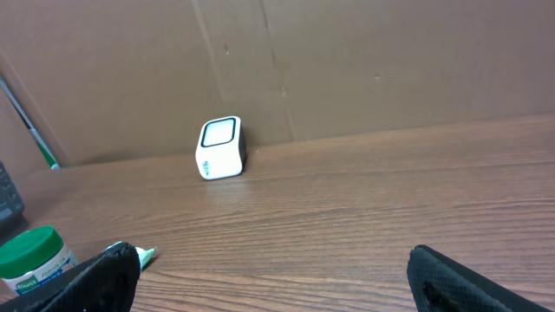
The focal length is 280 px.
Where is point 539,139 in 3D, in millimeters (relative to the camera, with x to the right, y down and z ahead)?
(420, -25, 442)

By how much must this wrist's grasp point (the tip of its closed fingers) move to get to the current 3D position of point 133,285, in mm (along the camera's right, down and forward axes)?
(-47, 9, -2)

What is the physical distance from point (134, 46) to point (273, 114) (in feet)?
1.191

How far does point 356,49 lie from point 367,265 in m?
0.404

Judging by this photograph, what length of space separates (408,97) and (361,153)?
0.153 meters

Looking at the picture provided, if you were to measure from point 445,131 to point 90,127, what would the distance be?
0.907m

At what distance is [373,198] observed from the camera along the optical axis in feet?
1.329

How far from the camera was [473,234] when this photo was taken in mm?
309

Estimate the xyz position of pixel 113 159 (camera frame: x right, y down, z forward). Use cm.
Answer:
(-49.2, 1.3, 85.1)

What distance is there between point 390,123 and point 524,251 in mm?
350

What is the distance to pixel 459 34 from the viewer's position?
0.488 m

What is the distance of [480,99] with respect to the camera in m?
0.526

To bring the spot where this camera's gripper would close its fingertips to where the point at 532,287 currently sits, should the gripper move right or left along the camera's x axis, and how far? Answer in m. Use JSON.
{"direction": "right", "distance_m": 0.226}

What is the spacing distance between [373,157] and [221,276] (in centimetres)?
33.0

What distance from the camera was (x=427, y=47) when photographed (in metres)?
0.509

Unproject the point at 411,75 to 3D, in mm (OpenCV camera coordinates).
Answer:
(262, -152, 537)

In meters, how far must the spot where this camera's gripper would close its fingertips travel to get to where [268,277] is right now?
0.249

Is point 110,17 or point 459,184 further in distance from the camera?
point 110,17

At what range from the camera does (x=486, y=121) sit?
20.97 inches

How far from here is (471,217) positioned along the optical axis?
0.330 meters

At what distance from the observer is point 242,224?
42.2cm

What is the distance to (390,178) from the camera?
1.433 feet

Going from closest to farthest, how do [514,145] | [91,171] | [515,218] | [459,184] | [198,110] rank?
[515,218], [459,184], [514,145], [198,110], [91,171]

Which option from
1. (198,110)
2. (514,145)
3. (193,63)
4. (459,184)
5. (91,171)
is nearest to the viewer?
(459,184)

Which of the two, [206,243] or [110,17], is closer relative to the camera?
[206,243]

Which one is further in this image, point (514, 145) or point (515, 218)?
point (514, 145)

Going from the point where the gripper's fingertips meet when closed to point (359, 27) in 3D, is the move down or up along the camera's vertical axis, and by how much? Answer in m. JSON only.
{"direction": "up", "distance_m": 0.272}
